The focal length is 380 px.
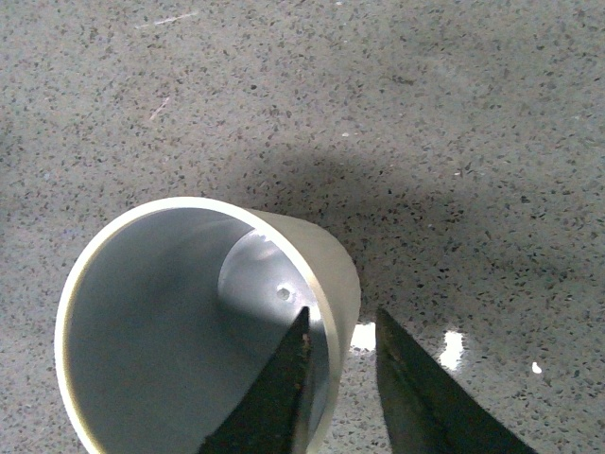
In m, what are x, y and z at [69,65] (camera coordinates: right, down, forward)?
(-0.140, -0.099, 0.223)

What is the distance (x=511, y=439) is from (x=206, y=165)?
17.8cm

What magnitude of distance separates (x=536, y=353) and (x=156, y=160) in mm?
210

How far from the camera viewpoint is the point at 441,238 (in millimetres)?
172

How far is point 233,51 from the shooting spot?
196 mm

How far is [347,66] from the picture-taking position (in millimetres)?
182

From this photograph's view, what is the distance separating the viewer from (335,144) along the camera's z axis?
0.602ft

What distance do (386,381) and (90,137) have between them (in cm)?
21.5

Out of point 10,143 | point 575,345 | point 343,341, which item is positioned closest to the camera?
point 343,341

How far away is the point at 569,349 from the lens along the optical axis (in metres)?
0.16

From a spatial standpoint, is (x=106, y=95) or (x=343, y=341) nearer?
(x=343, y=341)

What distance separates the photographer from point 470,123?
16.8 cm

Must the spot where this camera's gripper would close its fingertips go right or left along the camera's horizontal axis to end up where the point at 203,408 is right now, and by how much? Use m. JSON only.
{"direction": "left", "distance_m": 0.044}

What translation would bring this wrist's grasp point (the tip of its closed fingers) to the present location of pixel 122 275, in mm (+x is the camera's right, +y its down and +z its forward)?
(-65, -8, 19)

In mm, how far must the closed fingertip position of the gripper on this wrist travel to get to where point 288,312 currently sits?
88

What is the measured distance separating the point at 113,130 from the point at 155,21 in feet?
0.21

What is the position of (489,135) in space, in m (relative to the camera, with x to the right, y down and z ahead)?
(0.083, -0.043, 0.167)

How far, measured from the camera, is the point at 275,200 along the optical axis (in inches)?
7.52

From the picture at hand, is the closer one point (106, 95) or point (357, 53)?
point (357, 53)

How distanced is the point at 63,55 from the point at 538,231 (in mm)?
275

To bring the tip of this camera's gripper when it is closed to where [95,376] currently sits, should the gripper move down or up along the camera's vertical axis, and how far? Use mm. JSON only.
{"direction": "down", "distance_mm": 21}

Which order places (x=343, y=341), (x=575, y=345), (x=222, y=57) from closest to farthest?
(x=343, y=341), (x=575, y=345), (x=222, y=57)

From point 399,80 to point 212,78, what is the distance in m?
0.10

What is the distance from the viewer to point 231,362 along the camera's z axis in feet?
0.56

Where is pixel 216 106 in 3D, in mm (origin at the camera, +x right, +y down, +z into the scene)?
(-46, -66, 199)

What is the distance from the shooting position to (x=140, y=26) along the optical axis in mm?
211
